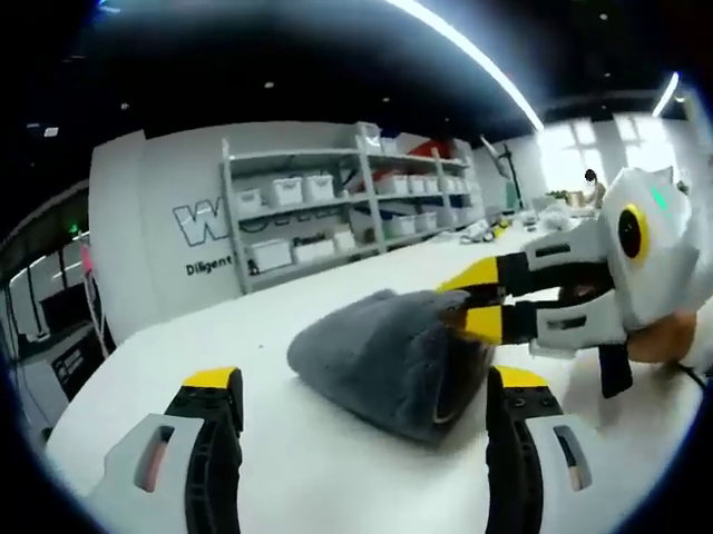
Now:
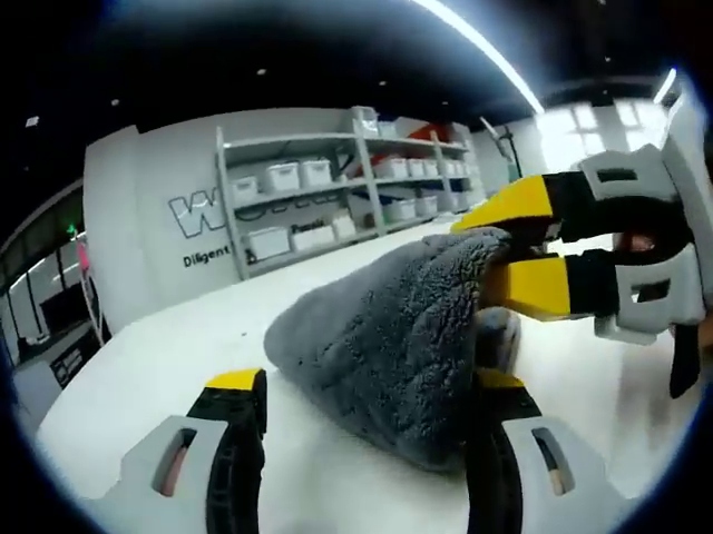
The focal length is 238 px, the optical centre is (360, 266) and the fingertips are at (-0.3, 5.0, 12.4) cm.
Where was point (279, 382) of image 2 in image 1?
[299, 388]
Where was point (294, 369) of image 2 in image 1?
[315, 378]
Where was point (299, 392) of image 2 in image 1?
[318, 395]
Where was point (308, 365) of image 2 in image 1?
[326, 374]
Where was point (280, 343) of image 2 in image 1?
[304, 357]
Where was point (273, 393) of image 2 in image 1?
[295, 397]
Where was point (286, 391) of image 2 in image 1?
[307, 395]
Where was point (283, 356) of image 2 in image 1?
[308, 367]
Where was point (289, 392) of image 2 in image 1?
[309, 396]
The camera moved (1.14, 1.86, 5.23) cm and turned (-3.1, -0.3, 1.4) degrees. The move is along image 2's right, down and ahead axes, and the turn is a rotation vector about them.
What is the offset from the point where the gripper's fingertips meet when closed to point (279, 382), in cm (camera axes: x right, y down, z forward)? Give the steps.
Match in image 1: (299, 388)
Lens distortion: too large to triangulate
Depth ~ 19.7 cm
Right of the camera ~ -7.7 cm
Down from the camera ~ 11.0 cm
From the fingertips = (right, down, depth) - fingertips = (-7.7, 11.0, 19.7) - (-0.3, 5.0, 12.4) = (-7.4, 6.0, 7.3) cm
Between the fingers? no
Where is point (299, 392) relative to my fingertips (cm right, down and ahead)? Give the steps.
Match in image 1: (318, 395)
Lens distortion: too large to triangulate
Depth ~ 17.8 cm
Right of the camera ~ -5.3 cm
Down from the camera ~ 10.8 cm
From the fingertips = (right, down, depth) - fingertips = (-5.3, 10.8, 17.8) - (-0.3, 5.0, 12.4) = (-5.0, 5.8, 5.4) cm
Between the fingers? no
